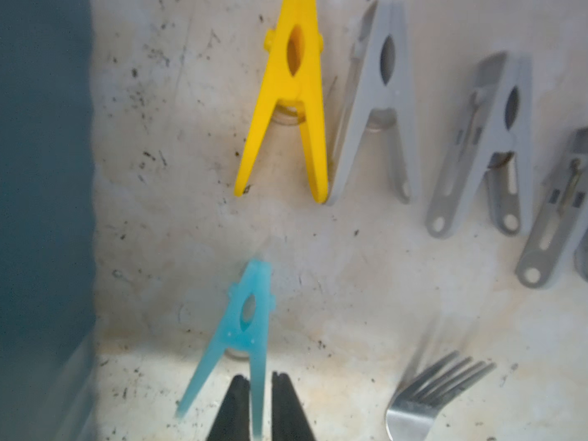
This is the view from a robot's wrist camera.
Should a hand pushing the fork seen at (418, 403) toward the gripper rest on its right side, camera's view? Yes.
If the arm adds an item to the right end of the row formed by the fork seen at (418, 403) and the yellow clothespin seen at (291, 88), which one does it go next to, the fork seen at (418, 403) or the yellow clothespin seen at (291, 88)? The fork.
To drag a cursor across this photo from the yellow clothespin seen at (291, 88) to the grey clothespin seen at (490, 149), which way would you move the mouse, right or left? Right.
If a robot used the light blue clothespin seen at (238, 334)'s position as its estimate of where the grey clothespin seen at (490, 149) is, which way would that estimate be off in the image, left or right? Left.
